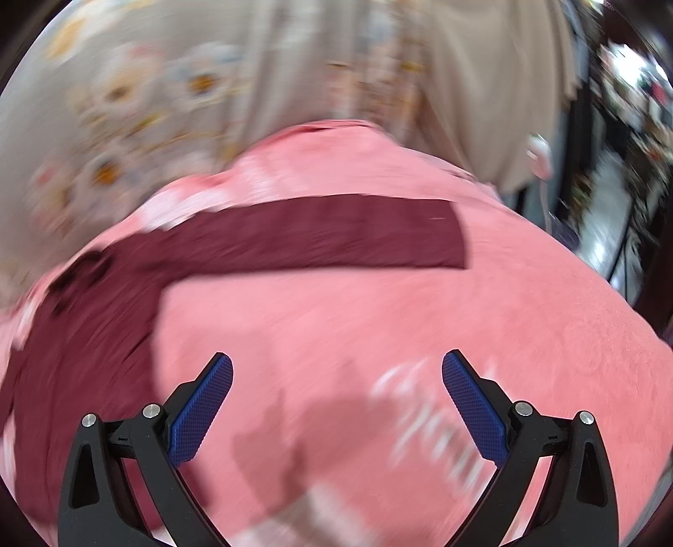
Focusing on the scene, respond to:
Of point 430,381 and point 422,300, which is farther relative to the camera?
point 422,300

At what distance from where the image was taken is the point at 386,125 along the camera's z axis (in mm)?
562

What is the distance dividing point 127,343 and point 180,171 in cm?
45.4

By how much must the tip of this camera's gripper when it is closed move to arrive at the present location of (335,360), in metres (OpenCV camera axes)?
(-0.004, 0.025, 0.070)

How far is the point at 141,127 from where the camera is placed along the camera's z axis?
1.207 ft

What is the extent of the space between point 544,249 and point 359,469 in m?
0.31

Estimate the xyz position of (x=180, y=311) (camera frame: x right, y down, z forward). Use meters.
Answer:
(-0.184, 0.034, 0.262)

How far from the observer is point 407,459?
5.39 inches

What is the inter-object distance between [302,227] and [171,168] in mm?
425

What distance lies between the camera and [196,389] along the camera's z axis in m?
0.08

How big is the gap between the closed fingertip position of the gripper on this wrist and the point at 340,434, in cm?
7.2

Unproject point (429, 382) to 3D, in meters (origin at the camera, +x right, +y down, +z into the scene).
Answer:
(0.066, 0.073, 0.173)

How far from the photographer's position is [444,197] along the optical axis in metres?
0.35

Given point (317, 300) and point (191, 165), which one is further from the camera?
point (191, 165)

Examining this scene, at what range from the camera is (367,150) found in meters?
0.48

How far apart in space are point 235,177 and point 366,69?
15.87 inches

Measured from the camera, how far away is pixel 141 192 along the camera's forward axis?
47.5 cm

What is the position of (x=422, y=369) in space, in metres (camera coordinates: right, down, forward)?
(0.063, 0.065, 0.182)

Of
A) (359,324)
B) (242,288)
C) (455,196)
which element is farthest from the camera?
(455,196)

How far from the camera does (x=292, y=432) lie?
161mm

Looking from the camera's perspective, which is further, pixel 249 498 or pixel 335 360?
pixel 335 360

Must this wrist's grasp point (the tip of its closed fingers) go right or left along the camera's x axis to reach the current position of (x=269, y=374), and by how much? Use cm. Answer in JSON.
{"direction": "left", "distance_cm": 5.7}

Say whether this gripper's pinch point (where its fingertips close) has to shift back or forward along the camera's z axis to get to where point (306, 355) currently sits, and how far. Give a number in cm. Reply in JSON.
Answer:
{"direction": "forward", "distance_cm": 7.7}

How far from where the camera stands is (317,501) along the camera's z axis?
12.3cm

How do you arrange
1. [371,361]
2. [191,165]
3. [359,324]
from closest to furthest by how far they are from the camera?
1. [371,361]
2. [359,324]
3. [191,165]

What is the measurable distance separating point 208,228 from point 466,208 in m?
0.38

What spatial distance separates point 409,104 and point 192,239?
555mm
